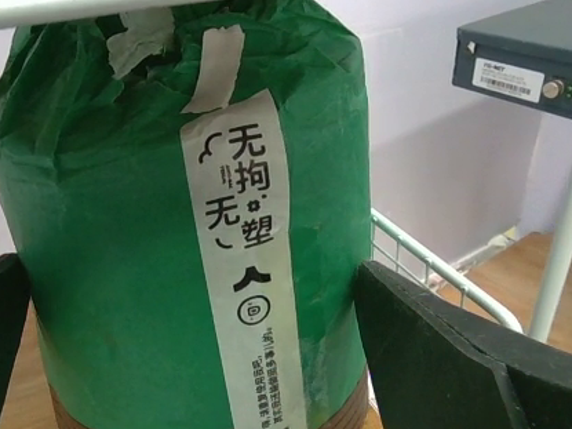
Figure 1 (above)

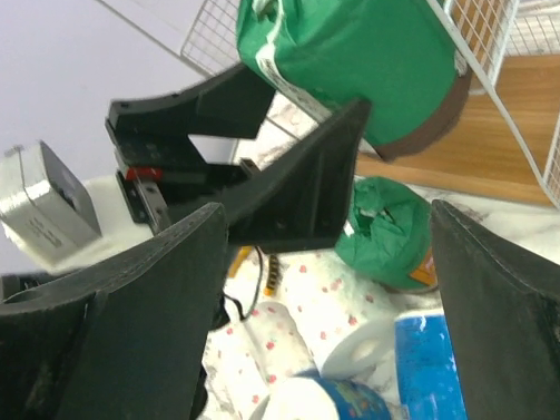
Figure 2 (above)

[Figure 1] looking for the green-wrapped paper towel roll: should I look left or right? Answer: left
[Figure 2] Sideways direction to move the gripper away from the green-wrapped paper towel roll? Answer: left
